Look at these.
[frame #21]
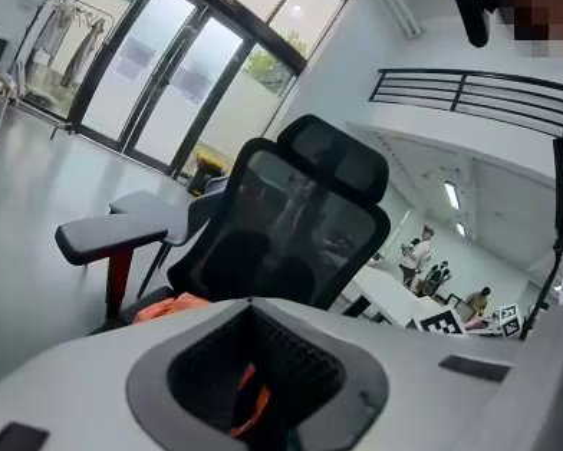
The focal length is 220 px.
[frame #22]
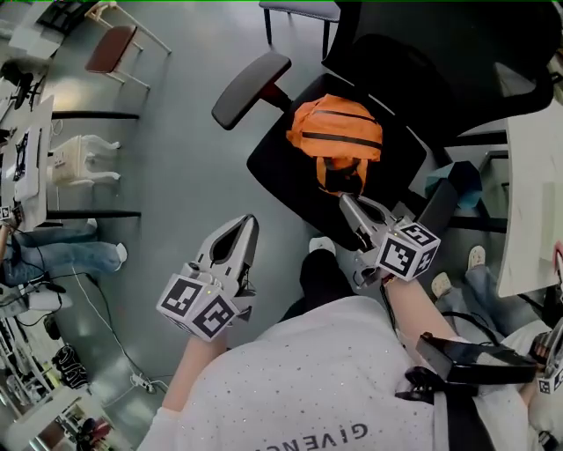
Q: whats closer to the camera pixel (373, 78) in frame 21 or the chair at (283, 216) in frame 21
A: The chair at (283, 216) in frame 21
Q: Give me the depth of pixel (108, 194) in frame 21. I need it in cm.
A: 157 centimeters
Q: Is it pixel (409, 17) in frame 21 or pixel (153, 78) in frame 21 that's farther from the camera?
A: Pixel (409, 17) in frame 21
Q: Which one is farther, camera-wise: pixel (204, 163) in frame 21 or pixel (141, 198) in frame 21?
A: Pixel (204, 163) in frame 21
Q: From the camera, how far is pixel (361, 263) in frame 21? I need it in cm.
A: 66 centimeters
